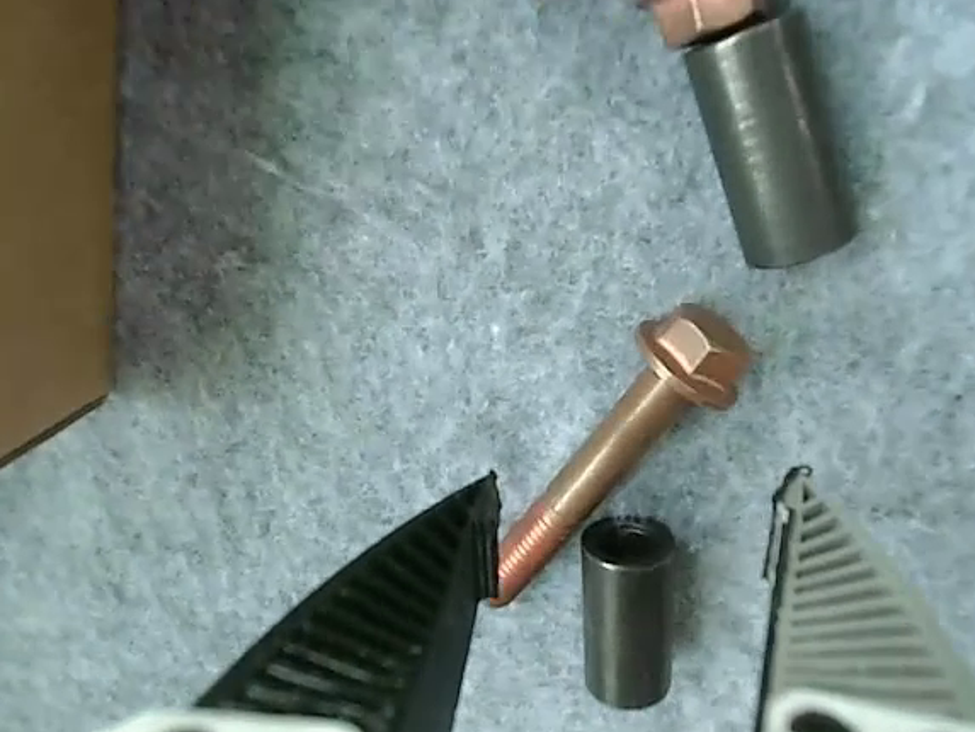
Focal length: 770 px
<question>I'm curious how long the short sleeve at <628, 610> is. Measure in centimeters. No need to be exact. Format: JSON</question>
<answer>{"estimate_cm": 4}</answer>
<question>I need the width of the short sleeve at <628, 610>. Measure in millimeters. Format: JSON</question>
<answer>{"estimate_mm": 17}</answer>
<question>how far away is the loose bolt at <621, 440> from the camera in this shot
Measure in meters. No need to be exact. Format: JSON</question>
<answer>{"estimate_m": 0.14}</answer>
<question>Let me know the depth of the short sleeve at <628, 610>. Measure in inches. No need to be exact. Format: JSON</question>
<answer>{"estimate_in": 6}</answer>
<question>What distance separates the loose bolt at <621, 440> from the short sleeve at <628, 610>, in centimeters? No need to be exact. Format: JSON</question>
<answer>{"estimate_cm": 3}</answer>
